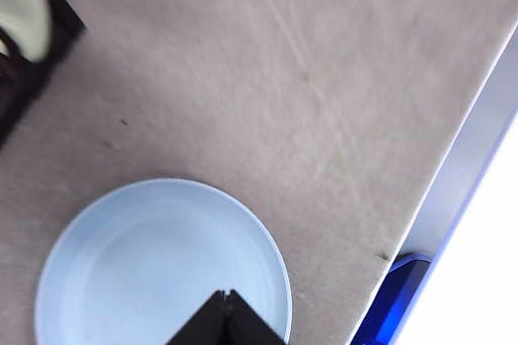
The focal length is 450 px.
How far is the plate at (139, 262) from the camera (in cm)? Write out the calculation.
Real size ≈ 19.7 cm
Edges: (36, 311), (275, 244)
Size in the image = √((275 - 36)² + (311 - 244)²) = 248 px
Depth = focal length · real size / size in the image = 450 · 19.7 / 248 = 35.7 cm
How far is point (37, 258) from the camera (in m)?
0.40
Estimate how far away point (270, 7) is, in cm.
40.9
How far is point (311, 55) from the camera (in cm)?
39.6
